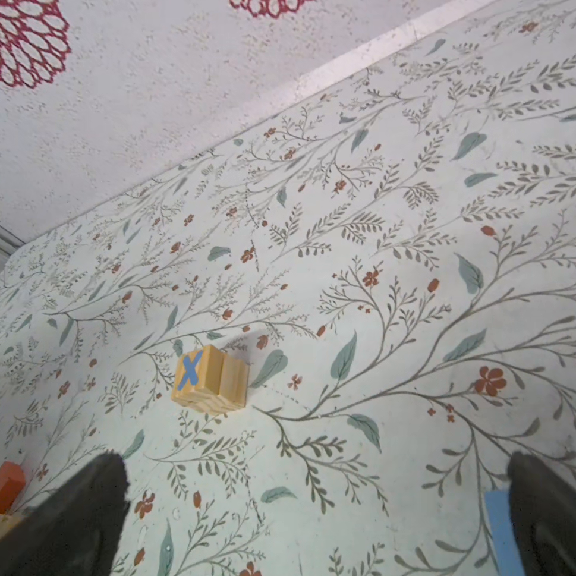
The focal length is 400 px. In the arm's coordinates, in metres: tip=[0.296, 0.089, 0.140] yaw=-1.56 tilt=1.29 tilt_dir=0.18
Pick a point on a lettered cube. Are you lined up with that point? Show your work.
Lettered cube: pixel (207, 380)
Going straight down, the gripper lands at: (464, 565)
Offset right in the picture: about -0.127 m
Offset up in the picture: about 0.095 m
Picture right, in the arm's axes = (cos(yaw), sin(yaw)) = (cos(-1.56), sin(-1.56)) = (0.011, -1.000)
Picture up, in the arm's axes = (-sin(yaw), cos(yaw)) = (1.000, 0.011)
Move = offset right * picture right + offset up * picture up = -0.127 * (0.011, -1.000) + 0.095 * (1.000, 0.011) = (0.094, 0.128) m
New position = tip + move = (0.296, 0.089) + (0.094, 0.128) = (0.390, 0.217) m
Length of the move = sqrt(0.094^2 + 0.128^2) = 0.159 m
Lined up (within 0.02 m)? 0.159 >= 0.02, so no
